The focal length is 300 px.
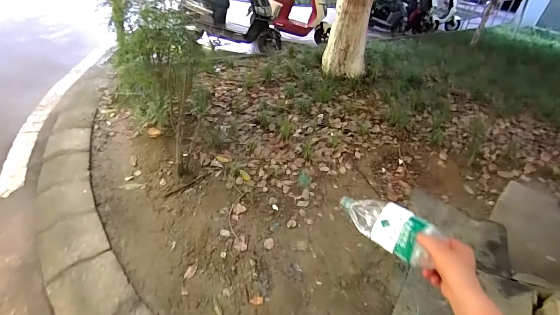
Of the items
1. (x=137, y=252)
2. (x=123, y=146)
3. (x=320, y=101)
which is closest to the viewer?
(x=137, y=252)

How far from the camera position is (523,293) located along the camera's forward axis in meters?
1.518

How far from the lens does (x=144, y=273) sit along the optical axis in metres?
1.414

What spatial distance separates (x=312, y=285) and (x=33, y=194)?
5.511 ft

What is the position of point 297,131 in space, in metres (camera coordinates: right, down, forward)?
(0.143, -0.219, 2.513)

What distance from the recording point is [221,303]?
135.0 centimetres

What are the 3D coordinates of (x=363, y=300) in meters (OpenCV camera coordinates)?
(0.401, 0.691, 1.451)

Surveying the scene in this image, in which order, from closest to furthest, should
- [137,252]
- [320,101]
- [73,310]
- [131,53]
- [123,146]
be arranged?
[73,310] < [137,252] < [131,53] < [123,146] < [320,101]

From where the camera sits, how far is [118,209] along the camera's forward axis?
1.712m

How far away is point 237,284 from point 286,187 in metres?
0.733

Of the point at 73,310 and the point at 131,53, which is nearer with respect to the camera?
the point at 73,310

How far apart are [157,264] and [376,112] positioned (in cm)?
219.8

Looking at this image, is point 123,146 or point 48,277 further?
point 123,146

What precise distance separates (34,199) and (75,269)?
644 millimetres

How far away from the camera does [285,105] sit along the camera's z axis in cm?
269.5

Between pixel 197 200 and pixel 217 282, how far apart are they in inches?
20.79

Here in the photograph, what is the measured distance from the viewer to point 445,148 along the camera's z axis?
95.63 inches

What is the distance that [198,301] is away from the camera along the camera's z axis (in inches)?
53.46

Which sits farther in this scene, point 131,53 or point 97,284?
point 131,53

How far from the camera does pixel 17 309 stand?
4.181ft

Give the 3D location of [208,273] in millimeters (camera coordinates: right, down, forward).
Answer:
(-347, 564, 1463)

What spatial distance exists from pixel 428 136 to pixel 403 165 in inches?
18.15

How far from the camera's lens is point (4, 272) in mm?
1411
